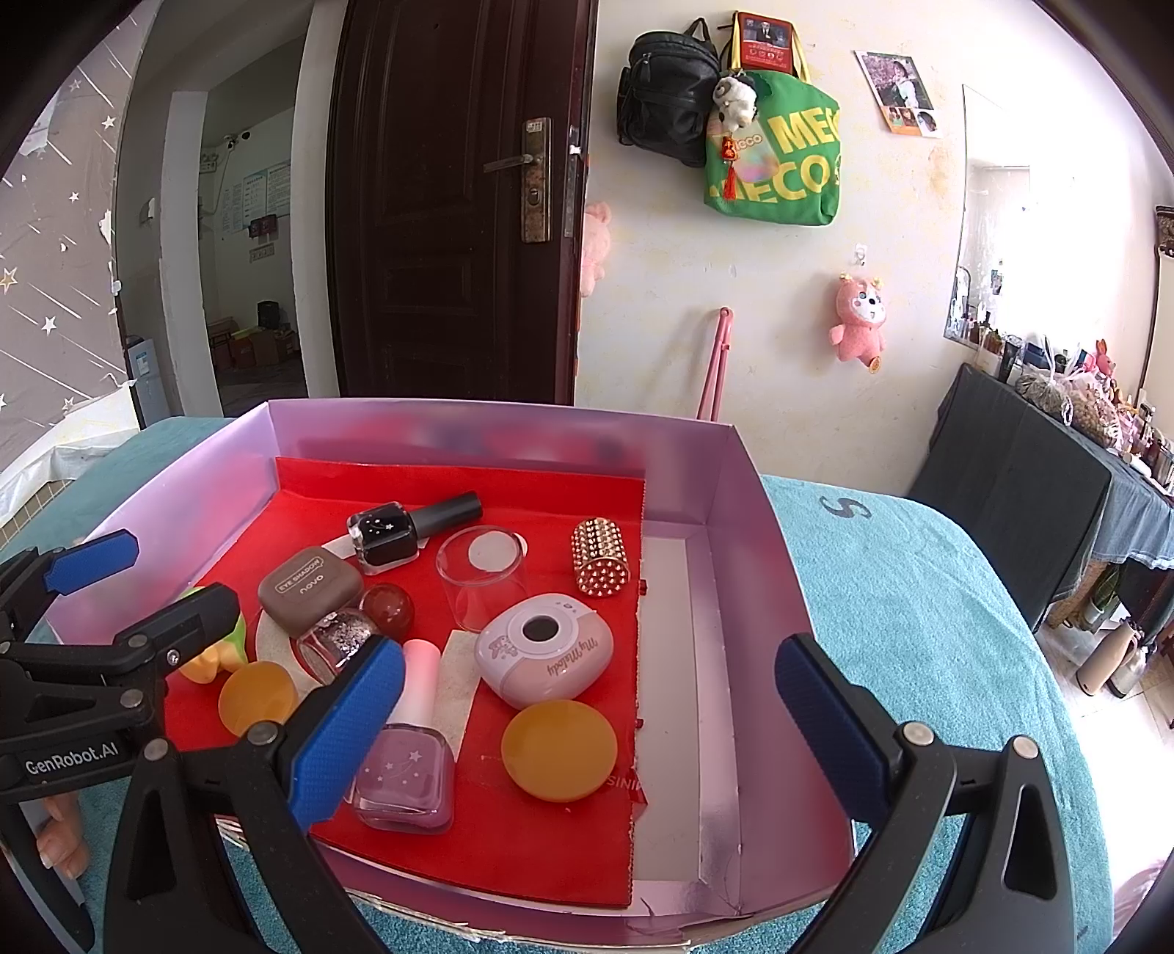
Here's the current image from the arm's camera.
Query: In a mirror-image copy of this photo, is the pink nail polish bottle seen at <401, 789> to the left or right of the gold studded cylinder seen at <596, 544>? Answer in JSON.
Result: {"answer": "right"}
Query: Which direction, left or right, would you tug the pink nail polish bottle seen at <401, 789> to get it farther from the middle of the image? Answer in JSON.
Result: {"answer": "left"}
